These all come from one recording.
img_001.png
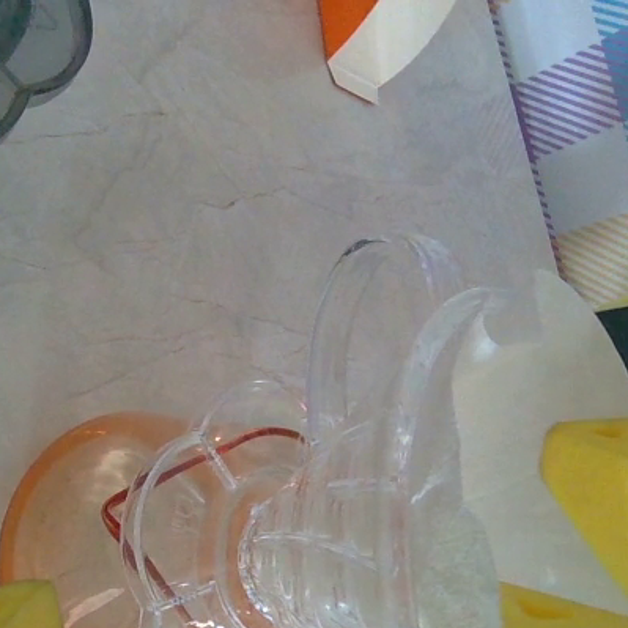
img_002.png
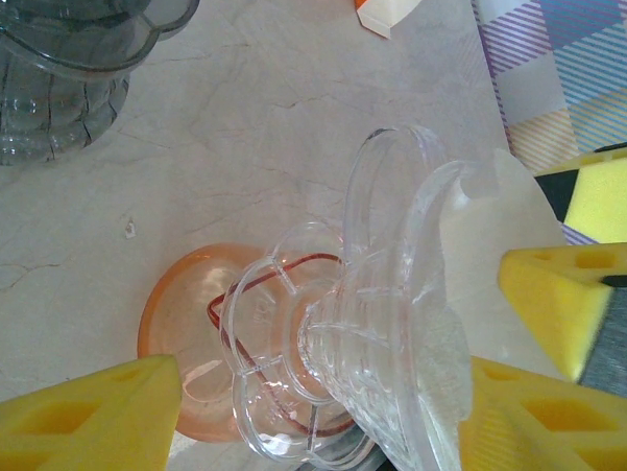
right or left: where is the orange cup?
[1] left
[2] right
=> [1]
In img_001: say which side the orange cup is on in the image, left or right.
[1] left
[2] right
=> [1]
